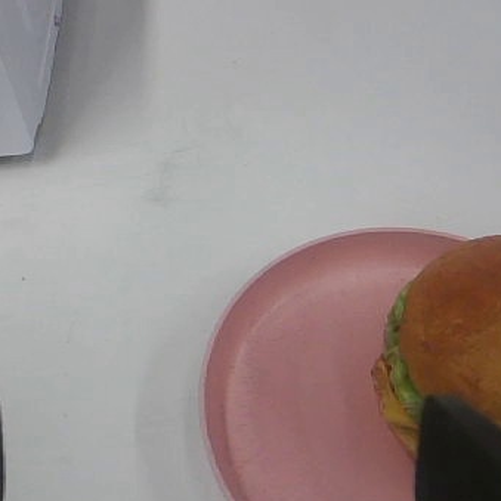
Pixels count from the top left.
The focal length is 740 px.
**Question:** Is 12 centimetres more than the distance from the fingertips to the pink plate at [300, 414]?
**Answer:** No.

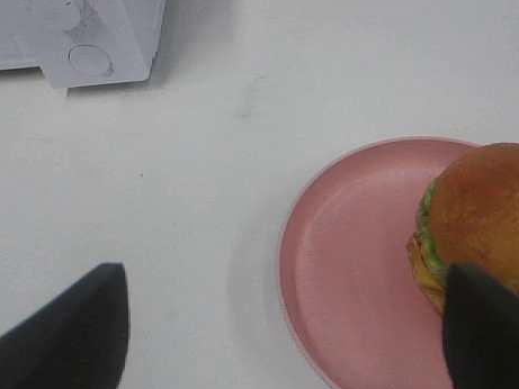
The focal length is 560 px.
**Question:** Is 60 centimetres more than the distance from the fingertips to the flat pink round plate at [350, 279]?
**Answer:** Yes.

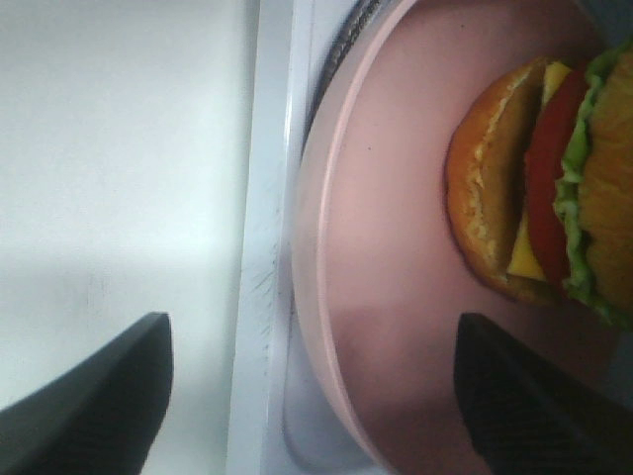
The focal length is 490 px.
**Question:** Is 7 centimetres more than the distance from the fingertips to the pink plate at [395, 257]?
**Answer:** No.

